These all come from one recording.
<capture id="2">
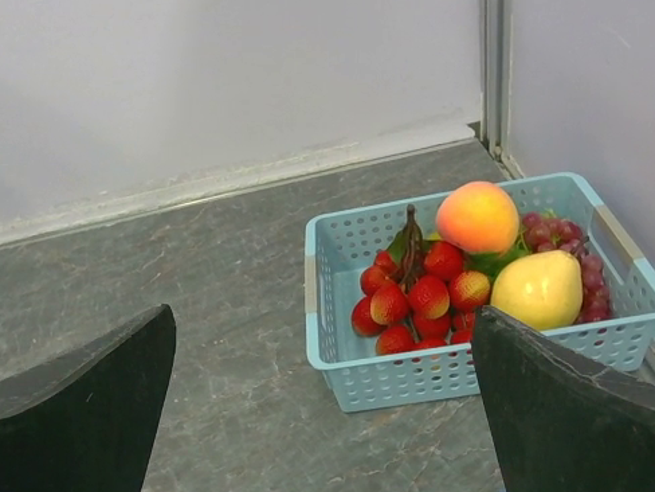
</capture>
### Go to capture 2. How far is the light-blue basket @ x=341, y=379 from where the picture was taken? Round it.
about 44 cm

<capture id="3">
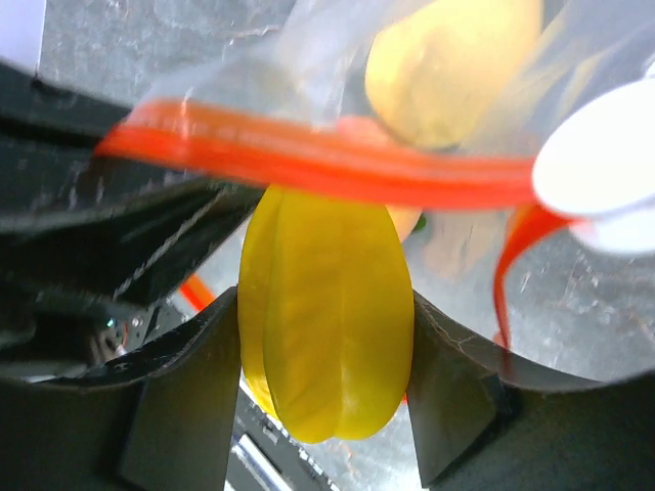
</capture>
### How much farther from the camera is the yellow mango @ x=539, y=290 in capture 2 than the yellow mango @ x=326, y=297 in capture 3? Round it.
34 cm

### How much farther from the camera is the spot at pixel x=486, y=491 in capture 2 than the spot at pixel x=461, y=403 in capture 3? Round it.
33 cm

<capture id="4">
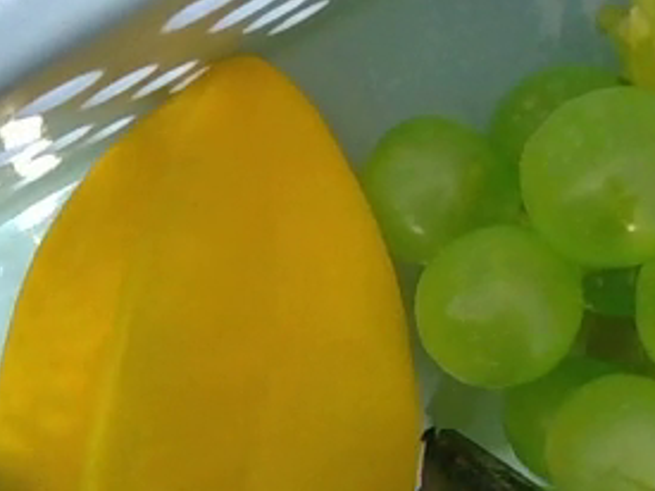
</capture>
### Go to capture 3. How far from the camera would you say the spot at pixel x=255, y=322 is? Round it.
about 12 cm

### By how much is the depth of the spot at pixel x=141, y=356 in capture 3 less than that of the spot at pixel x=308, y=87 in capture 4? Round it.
6 cm

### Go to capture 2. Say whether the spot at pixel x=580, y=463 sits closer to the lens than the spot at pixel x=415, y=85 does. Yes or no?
yes

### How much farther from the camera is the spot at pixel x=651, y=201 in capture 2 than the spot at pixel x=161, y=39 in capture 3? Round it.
11 cm

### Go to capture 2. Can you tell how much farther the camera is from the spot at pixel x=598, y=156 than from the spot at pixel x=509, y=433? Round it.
about 42 cm

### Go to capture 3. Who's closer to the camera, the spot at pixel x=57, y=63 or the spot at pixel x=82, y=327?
the spot at pixel x=82, y=327

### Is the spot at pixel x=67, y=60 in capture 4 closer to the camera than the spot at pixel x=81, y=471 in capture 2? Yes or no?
yes

